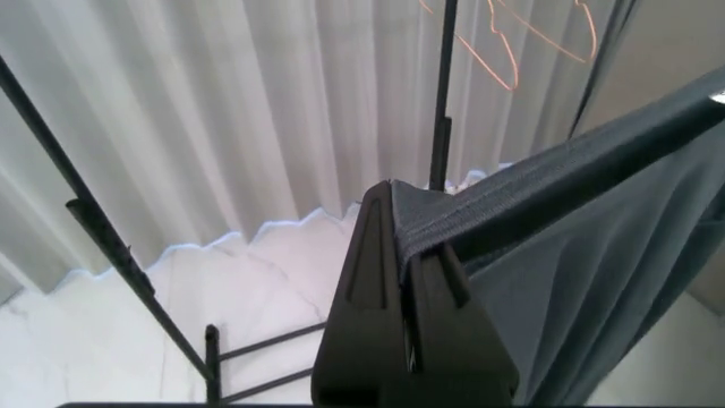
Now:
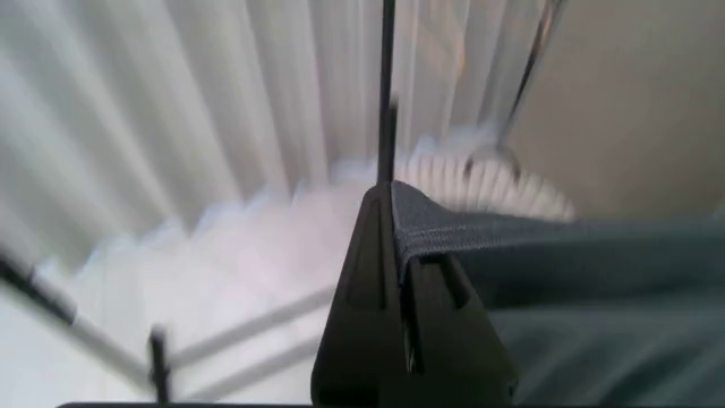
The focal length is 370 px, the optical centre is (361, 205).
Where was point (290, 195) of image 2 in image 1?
[342, 212]
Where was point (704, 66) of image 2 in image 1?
out of view
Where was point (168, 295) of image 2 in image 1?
[225, 295]
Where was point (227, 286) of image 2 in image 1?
[279, 291]
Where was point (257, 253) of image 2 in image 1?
[309, 263]
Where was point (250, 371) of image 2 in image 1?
[296, 372]
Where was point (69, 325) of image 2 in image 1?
[150, 301]
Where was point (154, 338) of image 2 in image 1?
[211, 332]
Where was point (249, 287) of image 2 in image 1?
[299, 294]
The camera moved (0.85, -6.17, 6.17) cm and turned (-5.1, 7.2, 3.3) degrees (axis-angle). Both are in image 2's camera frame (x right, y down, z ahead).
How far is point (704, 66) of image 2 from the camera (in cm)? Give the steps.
Same point in image 1: out of view, so can't triangulate
Estimated depth: about 103.8 cm
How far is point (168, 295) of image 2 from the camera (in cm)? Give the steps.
Same point in image 1: (225, 295)
Lens distortion: small
With the camera's turn undone = (225, 295) rotated by (5.1, -7.2, -3.3) degrees = (177, 274)
Parallax in y = 274 - 295 = -21 px
Pixels from centre = 274 - 205 = 69 px
Depth = (focal length * move down - pixels from centre * move ahead) / parallax = (370 * (-6.17) - 69 * 6.17) / (-21) = (-2282.9 - 425.73) / (-21) = -2708.63 / (-21) = 129.0 cm
